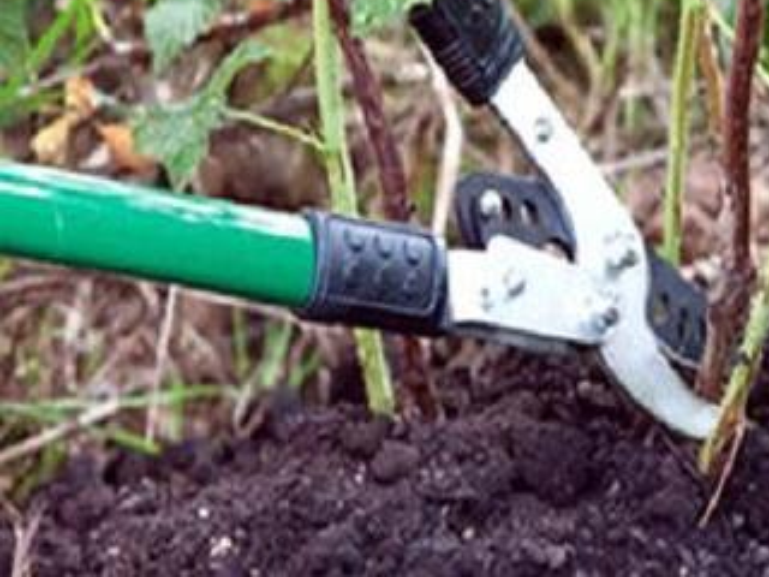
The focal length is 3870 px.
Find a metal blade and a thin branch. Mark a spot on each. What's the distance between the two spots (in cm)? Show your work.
Metal blade: at (606, 256), depth ≈ 185.6 cm
Thin branch: at (344, 20), depth ≈ 193.6 cm
Difference in the image plane ≈ 17.6 cm
Depth difference = 193.6 - 185.6 = 8.0 cm
Total distance = sqrt(difference in the image plane^2 + depth difference^2) = sqrt(17.6^2 + 8.0^2) = 19.3 cm
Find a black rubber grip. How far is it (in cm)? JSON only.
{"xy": [376, 275], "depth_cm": 175.8}
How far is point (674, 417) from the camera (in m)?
1.864
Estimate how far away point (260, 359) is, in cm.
260.3
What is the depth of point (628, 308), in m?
1.854
